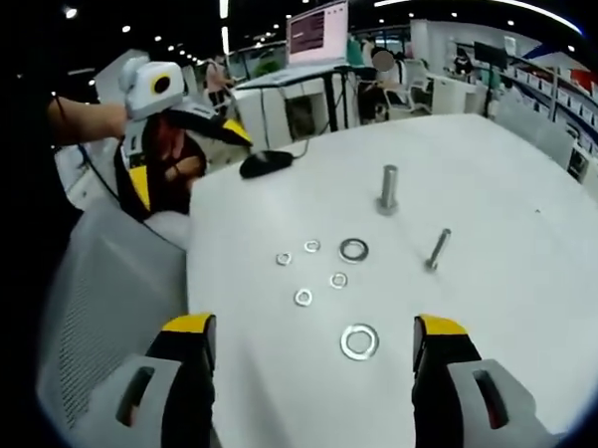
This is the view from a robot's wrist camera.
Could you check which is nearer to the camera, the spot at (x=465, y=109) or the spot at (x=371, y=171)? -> The spot at (x=371, y=171) is the nearer one.
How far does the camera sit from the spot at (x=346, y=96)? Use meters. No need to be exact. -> Close to 1.76m.
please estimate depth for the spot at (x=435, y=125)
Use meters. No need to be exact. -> It's roughly 0.49m from the lens.
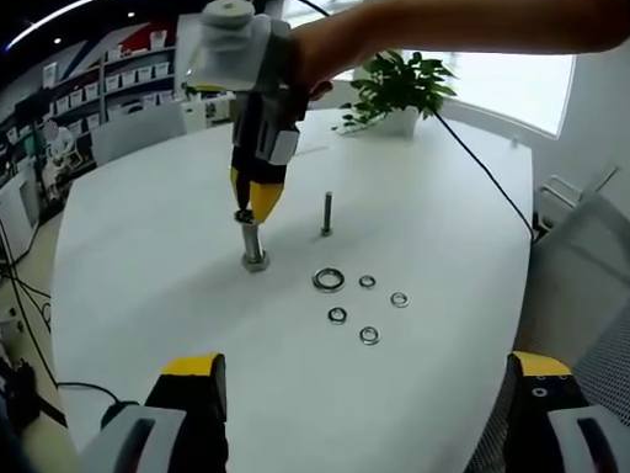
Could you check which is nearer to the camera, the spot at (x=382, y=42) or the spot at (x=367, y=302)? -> The spot at (x=382, y=42) is the nearer one.
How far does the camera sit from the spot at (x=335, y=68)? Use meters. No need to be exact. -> Close to 0.18m.
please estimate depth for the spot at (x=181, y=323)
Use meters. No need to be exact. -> It's roughly 0.23m from the lens.
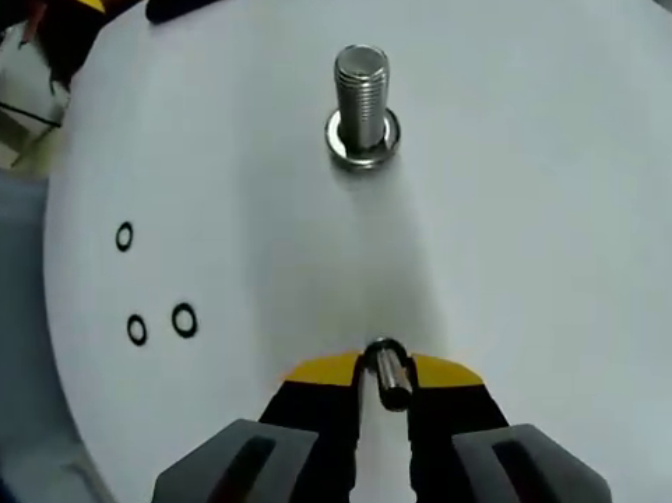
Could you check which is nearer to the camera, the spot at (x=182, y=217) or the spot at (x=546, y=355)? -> The spot at (x=546, y=355) is the nearer one.
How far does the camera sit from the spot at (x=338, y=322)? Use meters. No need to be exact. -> Close to 0.14m.
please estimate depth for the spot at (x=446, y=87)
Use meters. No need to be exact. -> It's roughly 0.15m from the lens.
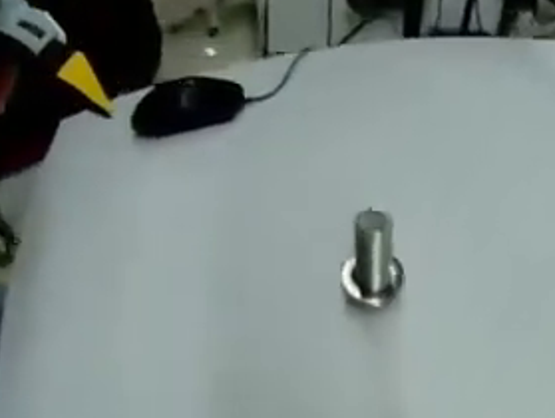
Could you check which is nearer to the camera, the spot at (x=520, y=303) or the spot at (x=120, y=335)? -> The spot at (x=520, y=303) is the nearer one.
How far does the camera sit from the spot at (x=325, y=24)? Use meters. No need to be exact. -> Close to 1.80m.
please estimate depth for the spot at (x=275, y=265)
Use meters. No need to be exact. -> It's roughly 0.27m from the lens.
